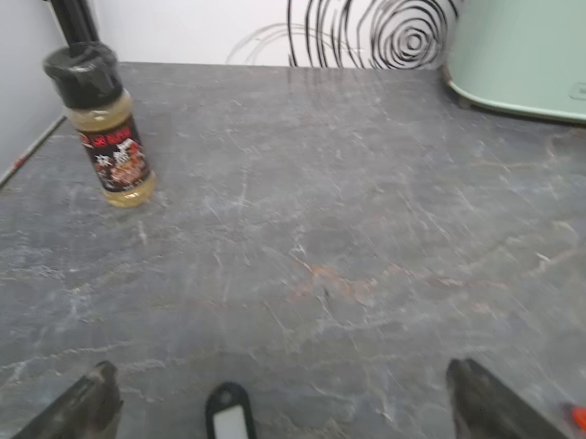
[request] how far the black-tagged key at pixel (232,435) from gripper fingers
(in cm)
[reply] ~10 cm.
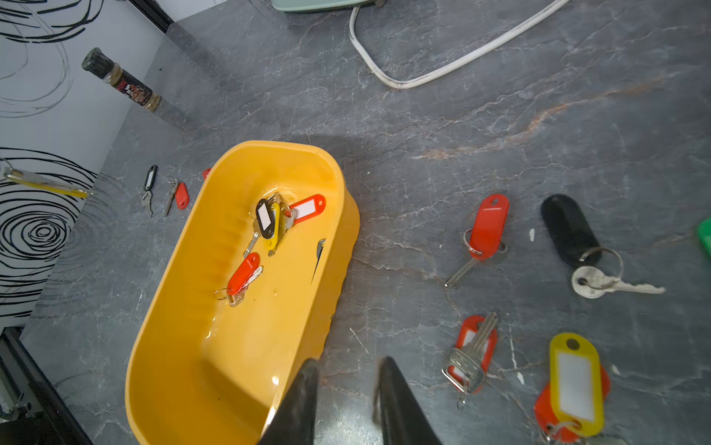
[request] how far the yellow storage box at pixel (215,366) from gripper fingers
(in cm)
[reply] ~23 cm.
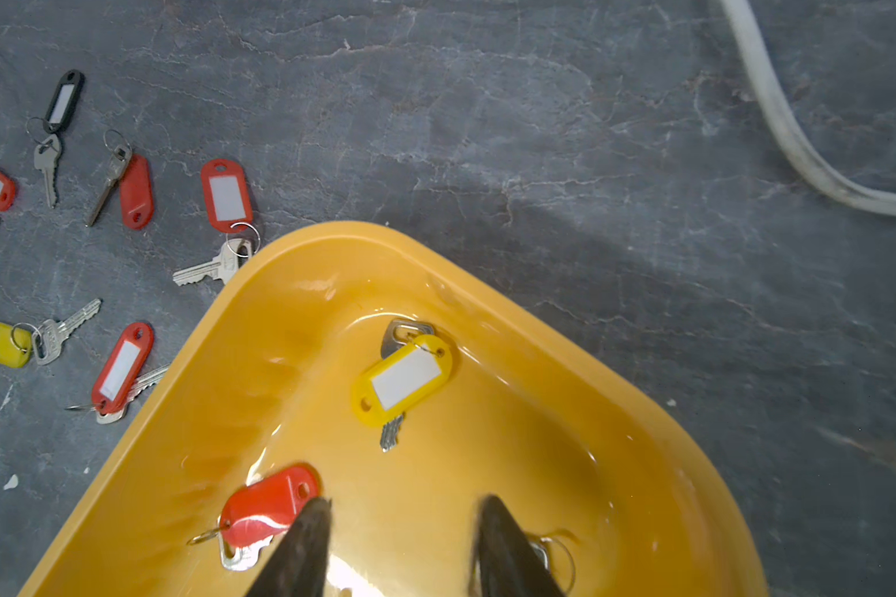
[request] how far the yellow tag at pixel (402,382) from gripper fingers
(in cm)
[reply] ~7 cm.
